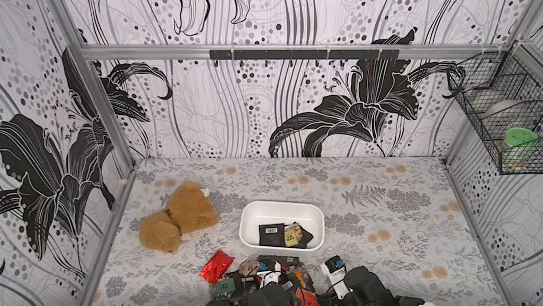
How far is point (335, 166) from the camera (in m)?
1.222
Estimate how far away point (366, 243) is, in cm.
102.1
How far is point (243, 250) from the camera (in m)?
1.002
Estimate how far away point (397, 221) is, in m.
1.069
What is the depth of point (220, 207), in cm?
110.8
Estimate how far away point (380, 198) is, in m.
1.125
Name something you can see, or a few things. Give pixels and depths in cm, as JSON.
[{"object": "brown teddy bear", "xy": [190, 208], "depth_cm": 97.1}, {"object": "shiny red foil tea bag", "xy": [215, 268], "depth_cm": 94.3}]
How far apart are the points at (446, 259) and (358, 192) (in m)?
0.331
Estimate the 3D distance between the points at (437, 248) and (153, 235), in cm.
82.5
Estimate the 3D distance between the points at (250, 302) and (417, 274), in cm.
55.8
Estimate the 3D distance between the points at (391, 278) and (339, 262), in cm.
26.5
